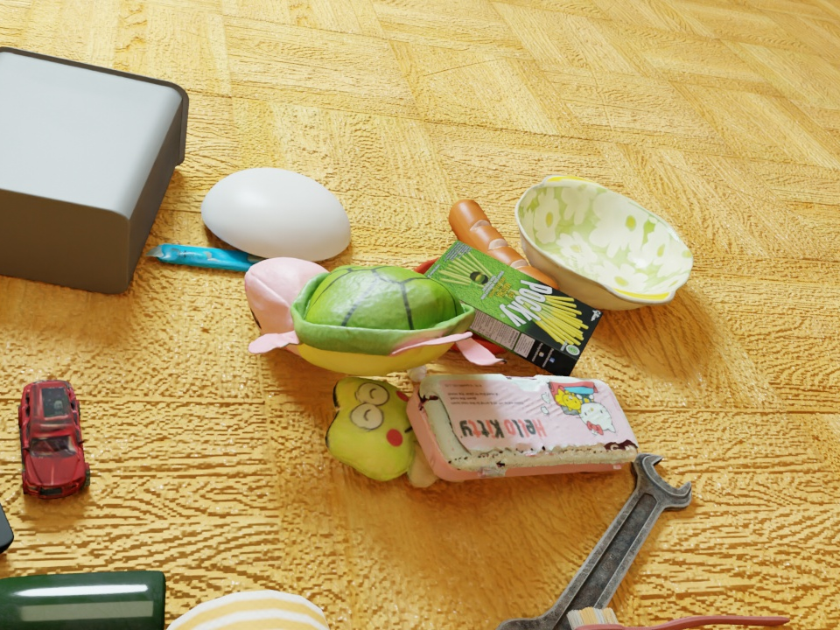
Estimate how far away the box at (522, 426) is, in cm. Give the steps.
Opposite edges: (413, 431), (630, 425)
True size ≈ 16.4 cm
Size in the image = √((630 - 413)² + (431 - 425)²) = 217 px
Focal length ≈ 800 px
Depth = focal length · true size / size in the image = 800 · 16.4 / 217 = 60.5 cm
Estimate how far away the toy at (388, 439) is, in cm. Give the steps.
Opposite edges: (340, 380), (434, 482)
True size ≈ 10.4 cm
Size in the image = √((434 - 340)² + (482 - 380)²) = 139 px
Depth = focal length · true size / size in the image = 800 · 10.4 / 139 = 59.9 cm
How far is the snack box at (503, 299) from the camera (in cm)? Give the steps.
Opposite edges: (431, 265), (585, 347)
True size ≈ 15.3 cm
Size in the image = √((585 - 431)² + (347 - 265)²) = 174 px
Depth = focal length · true size / size in the image = 800 · 15.3 / 174 = 70.3 cm
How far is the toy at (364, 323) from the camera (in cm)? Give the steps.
Opposite edges: (252, 341), (502, 363)
True size ≈ 19.1 cm
Size in the image = √((502 - 252)² + (363 - 341)²) = 251 px
Depth = focal length · true size / size in the image = 800 · 19.1 / 251 = 60.9 cm
